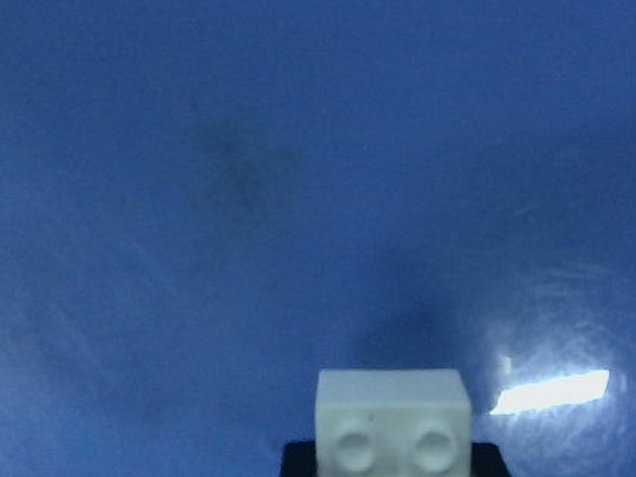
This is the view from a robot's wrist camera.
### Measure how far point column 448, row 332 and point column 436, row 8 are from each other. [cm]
7.6 centimeters

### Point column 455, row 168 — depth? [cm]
16.0 centimeters

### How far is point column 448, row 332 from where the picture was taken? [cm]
16.5 centimeters

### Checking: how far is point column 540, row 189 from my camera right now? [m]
0.161 meters

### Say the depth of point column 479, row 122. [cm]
15.9 centimeters

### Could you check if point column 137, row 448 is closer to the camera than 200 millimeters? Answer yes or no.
yes

